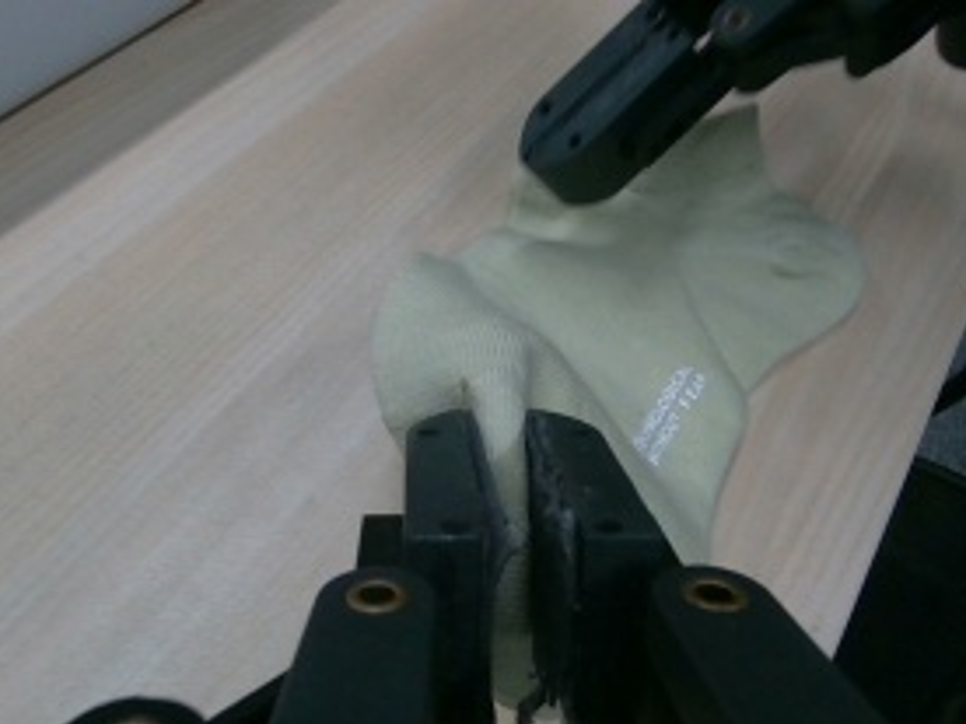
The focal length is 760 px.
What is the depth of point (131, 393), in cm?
17.1
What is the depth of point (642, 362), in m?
0.17
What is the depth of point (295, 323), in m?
0.18
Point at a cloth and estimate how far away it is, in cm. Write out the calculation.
Position in the image: (614, 316)
Edges: (497, 230), (712, 519)
Apparent span = sqrt((712 - 497)**2 + (519 - 230)**2) = 360 px
Actual span ~ 9.1 cm
Depth = focal length * actual span / apparent span = 760 * 9.1 / 360 = 19.2 cm
